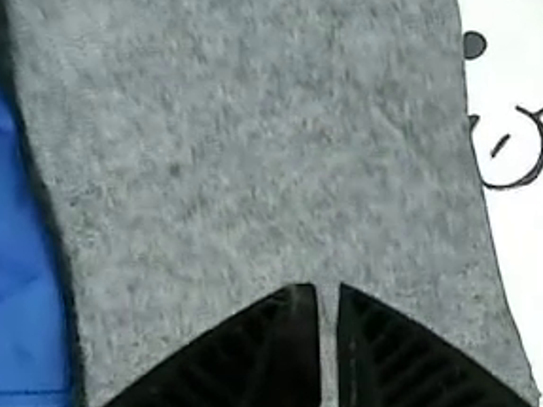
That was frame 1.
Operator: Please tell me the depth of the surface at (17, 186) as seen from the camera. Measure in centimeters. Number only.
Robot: 30.5
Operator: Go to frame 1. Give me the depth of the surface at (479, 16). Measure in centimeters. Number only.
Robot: 25.2
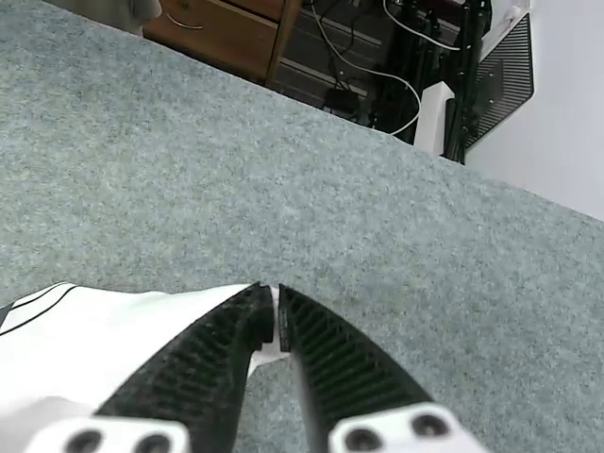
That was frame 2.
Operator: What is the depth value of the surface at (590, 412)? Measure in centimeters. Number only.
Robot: 33.1
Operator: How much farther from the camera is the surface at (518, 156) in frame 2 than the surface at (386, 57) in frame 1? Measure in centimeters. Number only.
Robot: 48.9
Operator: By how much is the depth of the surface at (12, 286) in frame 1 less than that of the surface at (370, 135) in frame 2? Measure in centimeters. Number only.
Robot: 7.9
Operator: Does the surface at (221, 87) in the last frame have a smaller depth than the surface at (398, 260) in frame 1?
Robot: no
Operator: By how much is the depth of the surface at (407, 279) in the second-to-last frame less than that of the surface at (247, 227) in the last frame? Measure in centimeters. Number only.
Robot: 4.7
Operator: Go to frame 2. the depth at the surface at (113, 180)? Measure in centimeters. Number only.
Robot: 32.4
